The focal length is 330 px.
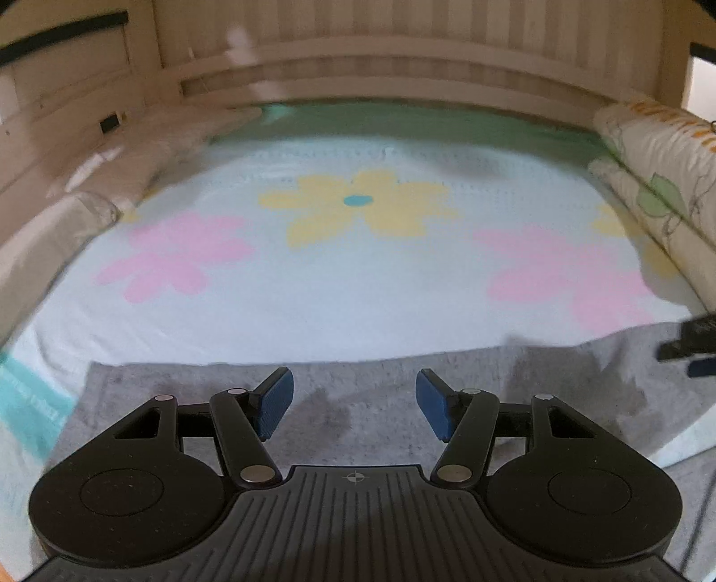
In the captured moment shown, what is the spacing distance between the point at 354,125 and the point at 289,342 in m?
0.724

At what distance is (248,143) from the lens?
80.2 cm

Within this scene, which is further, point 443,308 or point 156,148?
point 156,148

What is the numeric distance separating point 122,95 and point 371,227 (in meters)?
1.077

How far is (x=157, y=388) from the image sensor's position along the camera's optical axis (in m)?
0.281

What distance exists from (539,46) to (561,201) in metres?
0.669

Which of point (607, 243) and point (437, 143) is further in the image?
point (437, 143)

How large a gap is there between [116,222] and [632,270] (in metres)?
1.003

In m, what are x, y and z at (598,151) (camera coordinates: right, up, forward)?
(0.760, 0.475, 0.759)

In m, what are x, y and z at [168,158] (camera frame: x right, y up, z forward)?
(-0.502, 0.384, 0.724)

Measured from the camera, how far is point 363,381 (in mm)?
272

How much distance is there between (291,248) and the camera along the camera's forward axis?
1.510ft

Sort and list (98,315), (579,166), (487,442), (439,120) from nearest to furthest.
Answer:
(487,442) → (98,315) → (579,166) → (439,120)

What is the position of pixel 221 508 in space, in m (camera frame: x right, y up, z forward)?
(-0.025, -0.038, 0.049)

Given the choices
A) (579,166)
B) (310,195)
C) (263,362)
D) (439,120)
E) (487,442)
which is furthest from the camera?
(439,120)

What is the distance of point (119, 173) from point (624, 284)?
1.056 metres

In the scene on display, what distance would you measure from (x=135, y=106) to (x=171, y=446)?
4.277 feet

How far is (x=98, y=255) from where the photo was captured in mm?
498

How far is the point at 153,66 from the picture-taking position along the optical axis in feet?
2.763

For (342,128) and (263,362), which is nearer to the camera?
(263,362)

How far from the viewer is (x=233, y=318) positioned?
14.72 inches

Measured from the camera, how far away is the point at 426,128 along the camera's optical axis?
31.74 inches

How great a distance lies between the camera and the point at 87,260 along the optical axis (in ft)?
1.616
